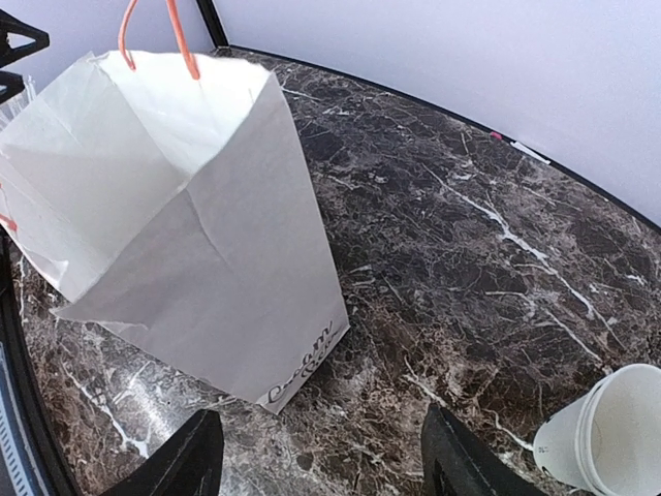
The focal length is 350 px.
### If the gripper shifted slightly right, as seen from its camera, would its distance to the white cup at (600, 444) become larger or smaller?
[A] smaller [B] larger
A

### Which way should the white cup slide to get closer to the centre of the photo, right or left?
[A] right [B] left
B

